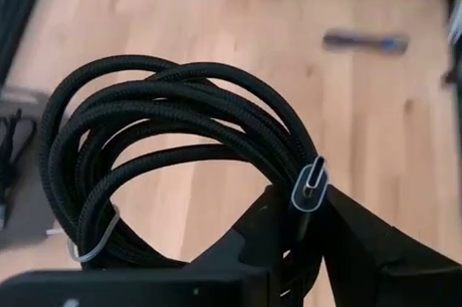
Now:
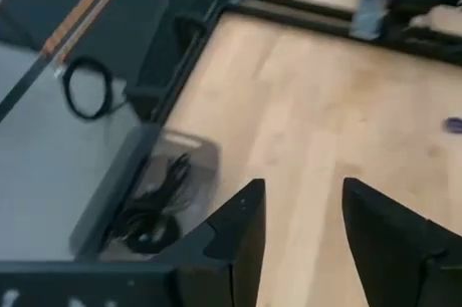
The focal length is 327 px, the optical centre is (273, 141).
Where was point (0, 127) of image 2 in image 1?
out of view
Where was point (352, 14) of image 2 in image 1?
out of view
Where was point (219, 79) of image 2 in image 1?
[68, 18]
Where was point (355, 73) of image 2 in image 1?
out of view
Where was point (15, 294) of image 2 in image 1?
on the gripper
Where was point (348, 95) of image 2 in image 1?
[219, 19]
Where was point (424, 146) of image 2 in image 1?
[301, 66]
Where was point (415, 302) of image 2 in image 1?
on the gripper
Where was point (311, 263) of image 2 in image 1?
[186, 202]
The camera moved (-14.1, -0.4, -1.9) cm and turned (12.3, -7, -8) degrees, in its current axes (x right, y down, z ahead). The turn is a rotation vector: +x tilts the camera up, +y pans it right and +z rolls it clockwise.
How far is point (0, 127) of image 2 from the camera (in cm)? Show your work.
Match in image 1: out of view, so can't triangulate
Estimated depth ≈ 148.2 cm
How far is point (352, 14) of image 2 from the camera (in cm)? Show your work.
Match in image 1: out of view, so can't triangulate
Estimated depth ≈ 69.8 cm
